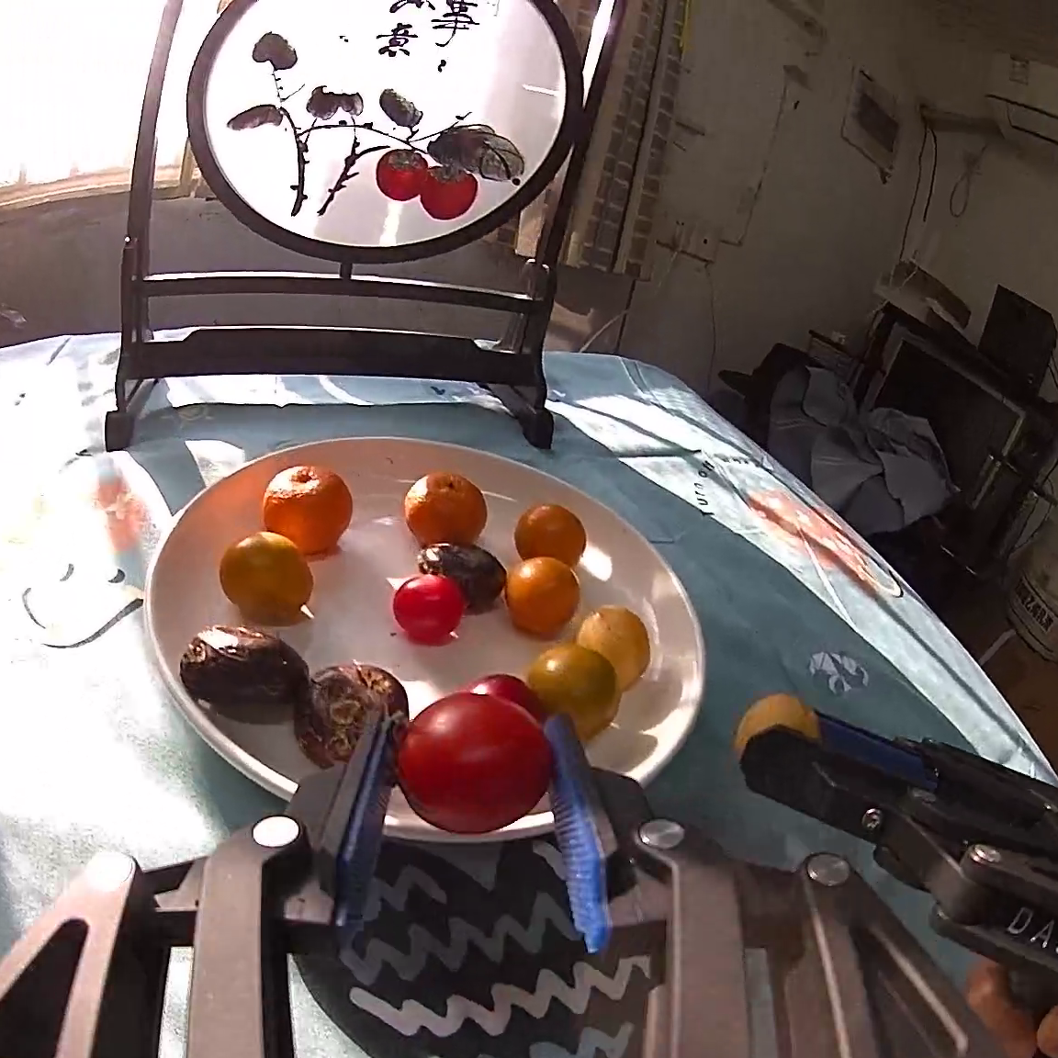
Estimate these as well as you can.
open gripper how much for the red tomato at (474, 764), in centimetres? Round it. Just about 3 cm.
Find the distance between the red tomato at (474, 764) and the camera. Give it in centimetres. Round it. Maybe 10 cm.
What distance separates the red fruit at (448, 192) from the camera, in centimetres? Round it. Looks like 36 cm.
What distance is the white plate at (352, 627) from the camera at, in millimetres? About 257 mm from the camera.
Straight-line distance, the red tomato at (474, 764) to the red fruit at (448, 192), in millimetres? It's about 427 mm.
